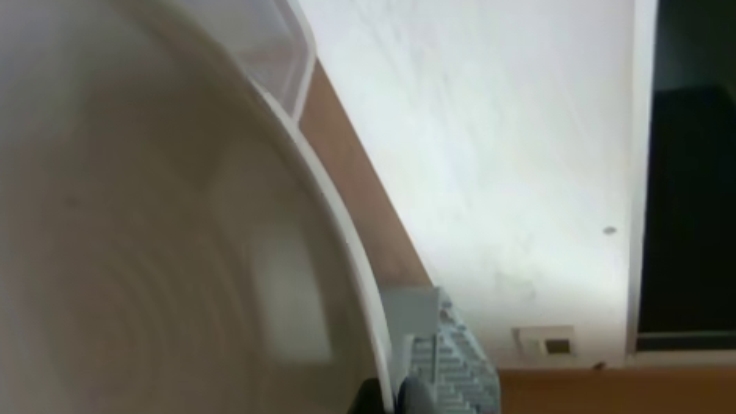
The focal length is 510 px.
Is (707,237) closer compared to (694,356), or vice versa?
(707,237)

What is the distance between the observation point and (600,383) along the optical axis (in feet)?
3.761

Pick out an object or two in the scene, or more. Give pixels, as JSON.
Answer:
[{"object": "plate", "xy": [101, 256]}]

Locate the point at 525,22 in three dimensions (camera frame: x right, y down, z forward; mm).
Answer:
(173, -202, 556)

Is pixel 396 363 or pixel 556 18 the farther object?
pixel 396 363

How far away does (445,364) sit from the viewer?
73.4 cm

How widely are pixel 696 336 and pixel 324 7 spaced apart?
3.095 feet

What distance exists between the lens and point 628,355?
3.549ft

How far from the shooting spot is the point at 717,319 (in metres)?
0.916

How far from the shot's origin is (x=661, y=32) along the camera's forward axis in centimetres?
52.3

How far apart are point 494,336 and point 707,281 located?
45.9cm

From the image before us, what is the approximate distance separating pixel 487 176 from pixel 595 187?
0.520 feet

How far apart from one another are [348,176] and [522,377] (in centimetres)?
82.0

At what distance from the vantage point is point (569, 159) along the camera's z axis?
0.695 m

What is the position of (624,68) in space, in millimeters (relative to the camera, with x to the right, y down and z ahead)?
(296, -160, 575)

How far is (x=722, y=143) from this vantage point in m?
0.614

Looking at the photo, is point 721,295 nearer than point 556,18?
No

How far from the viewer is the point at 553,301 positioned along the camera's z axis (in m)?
0.987
